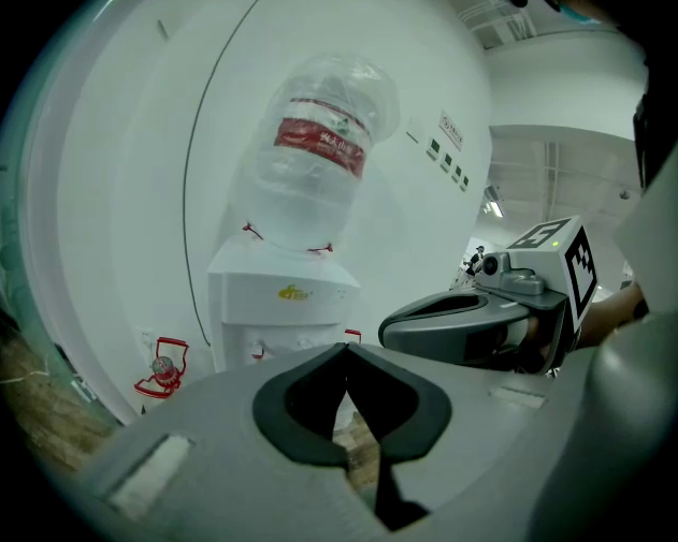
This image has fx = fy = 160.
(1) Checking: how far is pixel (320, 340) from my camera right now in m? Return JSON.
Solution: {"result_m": 0.402}
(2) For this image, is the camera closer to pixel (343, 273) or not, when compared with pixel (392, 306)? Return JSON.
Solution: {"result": true}
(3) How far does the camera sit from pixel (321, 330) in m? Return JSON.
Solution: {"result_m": 0.387}
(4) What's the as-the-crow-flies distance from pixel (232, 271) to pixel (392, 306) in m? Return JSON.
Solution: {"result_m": 0.851}
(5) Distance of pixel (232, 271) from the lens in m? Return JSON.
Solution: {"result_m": 0.233}
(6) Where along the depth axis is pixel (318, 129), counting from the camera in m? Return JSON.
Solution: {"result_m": 0.218}
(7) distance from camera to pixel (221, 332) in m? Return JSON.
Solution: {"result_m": 0.257}
